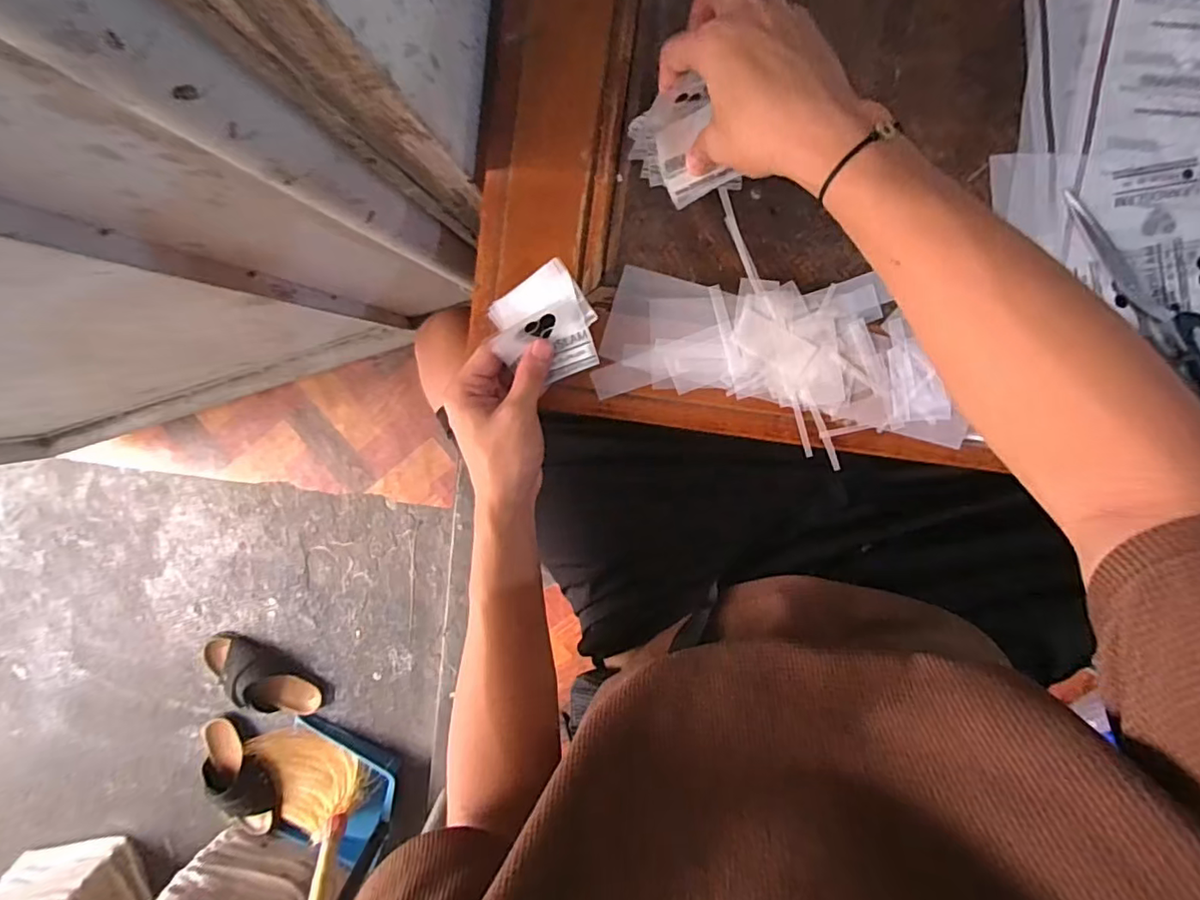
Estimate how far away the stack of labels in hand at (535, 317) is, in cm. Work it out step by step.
Edge pixels: (534, 272), (595, 367)
Physical size parallel to the image plane ~ 8.2 cm
Size in the image = sqrt((595 - 534)**2 + (367 - 272)**2) = 113 px
Focal length ~ 560 px
Depth = focal length * physical size / size in the image = 560 * 8.2 / 113 = 40.6 cm
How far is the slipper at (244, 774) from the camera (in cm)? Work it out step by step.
Edge pixels: (207, 722), (265, 834)
Physical size parallel to the image plane ~ 28.1 cm
Size in the image = sqrt((265 - 207)**2 + (834 - 722)**2) = 126 px
Depth = focal length * physical size / size in the image = 560 * 28.1 / 126 = 124.9 cm
